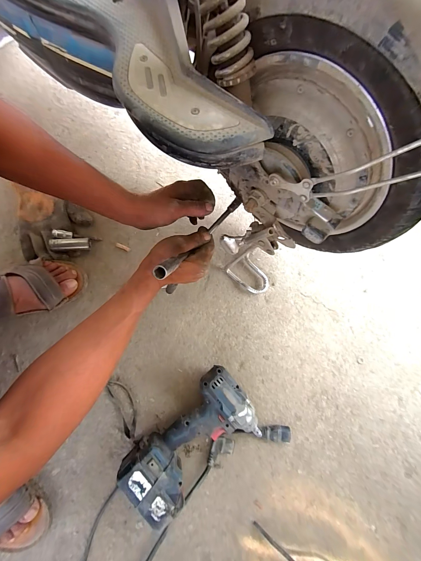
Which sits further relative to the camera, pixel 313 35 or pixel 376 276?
pixel 376 276

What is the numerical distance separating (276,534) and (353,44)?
66.3 centimetres

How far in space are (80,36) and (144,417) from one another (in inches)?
23.80

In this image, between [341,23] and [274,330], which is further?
[274,330]

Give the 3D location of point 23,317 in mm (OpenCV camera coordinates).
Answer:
(-376, 75, 494)

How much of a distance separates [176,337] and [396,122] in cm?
46.0

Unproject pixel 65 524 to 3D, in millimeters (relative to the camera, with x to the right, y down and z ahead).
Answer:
(-246, 414, 418)

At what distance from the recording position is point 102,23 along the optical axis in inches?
11.38

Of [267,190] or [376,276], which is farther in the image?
[376,276]

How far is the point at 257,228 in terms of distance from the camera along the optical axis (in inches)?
15.71

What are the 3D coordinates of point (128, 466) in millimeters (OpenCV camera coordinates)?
(-127, 291, 385)

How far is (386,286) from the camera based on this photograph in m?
0.55

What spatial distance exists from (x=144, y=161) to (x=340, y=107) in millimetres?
486

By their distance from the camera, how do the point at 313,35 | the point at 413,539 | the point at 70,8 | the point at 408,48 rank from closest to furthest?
the point at 408,48 → the point at 313,35 → the point at 70,8 → the point at 413,539

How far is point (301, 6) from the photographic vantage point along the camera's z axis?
199 mm

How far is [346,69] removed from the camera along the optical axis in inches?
8.81

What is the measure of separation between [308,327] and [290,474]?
10.73 inches

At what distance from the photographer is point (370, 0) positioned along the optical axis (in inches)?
6.93

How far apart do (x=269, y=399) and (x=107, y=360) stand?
33.4 centimetres

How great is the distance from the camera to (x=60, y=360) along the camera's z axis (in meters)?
0.28

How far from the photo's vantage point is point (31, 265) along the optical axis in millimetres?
494

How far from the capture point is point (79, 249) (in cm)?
53.6

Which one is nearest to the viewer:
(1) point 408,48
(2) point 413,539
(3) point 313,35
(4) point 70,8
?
(1) point 408,48
